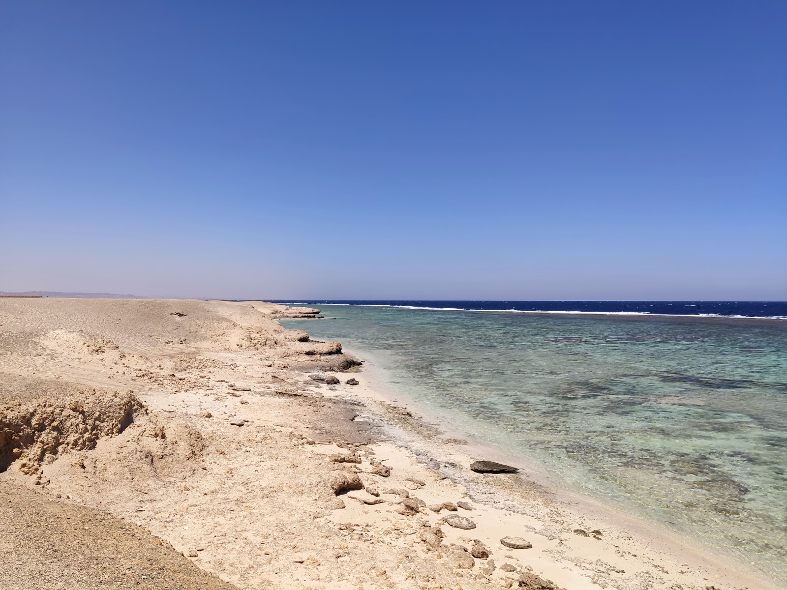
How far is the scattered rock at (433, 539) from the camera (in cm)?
486.3
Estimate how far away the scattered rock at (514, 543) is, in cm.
501.6
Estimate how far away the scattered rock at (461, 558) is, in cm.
454.7
